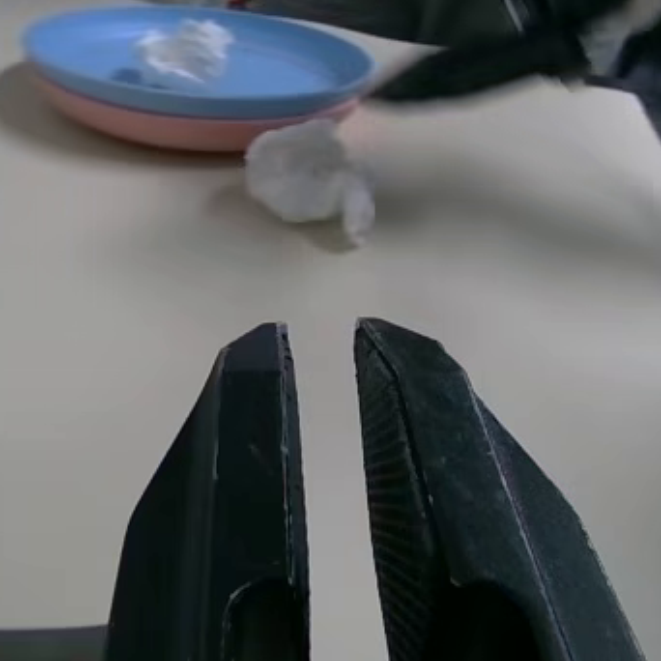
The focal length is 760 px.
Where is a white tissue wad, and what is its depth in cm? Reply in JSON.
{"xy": [304, 176], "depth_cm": 32.3}
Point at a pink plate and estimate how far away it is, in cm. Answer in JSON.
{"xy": [171, 134], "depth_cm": 36.8}
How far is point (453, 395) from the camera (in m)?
0.076
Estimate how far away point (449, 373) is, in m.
0.079
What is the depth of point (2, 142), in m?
0.368
